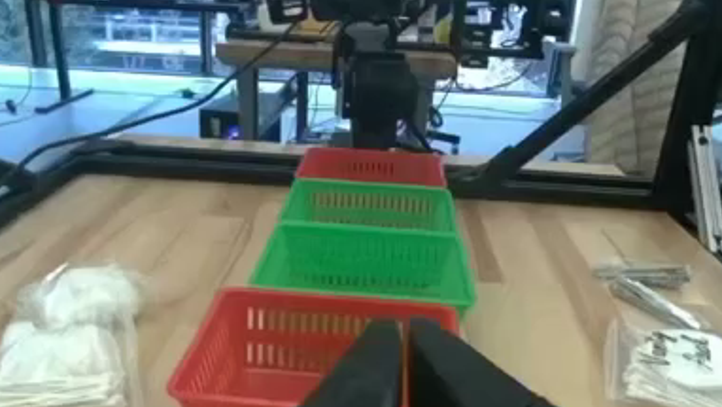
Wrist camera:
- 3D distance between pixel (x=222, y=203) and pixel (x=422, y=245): 11.4 inches.
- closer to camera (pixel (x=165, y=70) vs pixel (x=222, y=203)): Pixel (x=222, y=203).
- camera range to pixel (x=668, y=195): 29.1 inches.
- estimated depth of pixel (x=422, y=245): 19.6 inches.
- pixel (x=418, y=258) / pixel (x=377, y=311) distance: 4.6 inches.
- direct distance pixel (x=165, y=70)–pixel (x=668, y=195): 159.2 inches.
